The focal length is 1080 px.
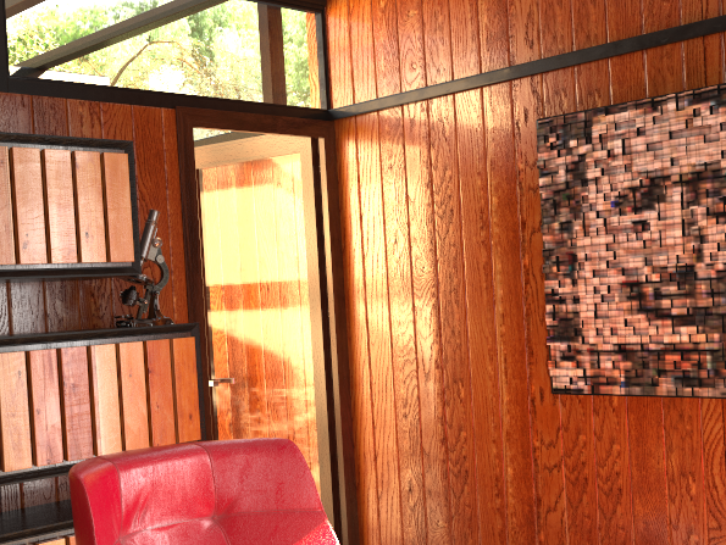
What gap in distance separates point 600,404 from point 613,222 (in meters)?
0.57

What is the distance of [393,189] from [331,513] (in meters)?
1.26

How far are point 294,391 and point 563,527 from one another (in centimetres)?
123

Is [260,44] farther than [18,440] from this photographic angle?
Yes

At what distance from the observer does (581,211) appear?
11.0 feet

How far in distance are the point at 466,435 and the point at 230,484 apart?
1587mm

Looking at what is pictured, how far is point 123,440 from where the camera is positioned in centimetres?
303

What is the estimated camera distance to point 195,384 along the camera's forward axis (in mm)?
3217

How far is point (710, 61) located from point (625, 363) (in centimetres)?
90

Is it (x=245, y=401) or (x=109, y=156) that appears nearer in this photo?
(x=109, y=156)

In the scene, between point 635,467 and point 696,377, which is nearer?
point 696,377

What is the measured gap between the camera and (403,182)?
155 inches

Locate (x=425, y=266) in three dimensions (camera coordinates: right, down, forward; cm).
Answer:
(22, -2, 386)

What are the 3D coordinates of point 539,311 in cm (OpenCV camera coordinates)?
(57, 13, 354)

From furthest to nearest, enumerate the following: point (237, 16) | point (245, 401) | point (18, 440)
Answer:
point (245, 401), point (237, 16), point (18, 440)

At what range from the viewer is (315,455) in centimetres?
418

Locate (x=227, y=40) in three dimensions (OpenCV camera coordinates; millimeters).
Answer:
(-479, -816, 3836)

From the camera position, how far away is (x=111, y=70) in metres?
3.48

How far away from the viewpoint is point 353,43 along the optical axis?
408cm

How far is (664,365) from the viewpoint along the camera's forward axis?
317 centimetres

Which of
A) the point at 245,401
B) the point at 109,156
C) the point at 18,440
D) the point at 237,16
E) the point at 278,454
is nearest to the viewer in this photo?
the point at 278,454

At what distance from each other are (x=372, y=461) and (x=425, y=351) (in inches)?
19.9

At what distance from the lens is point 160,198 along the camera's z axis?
3.55 m
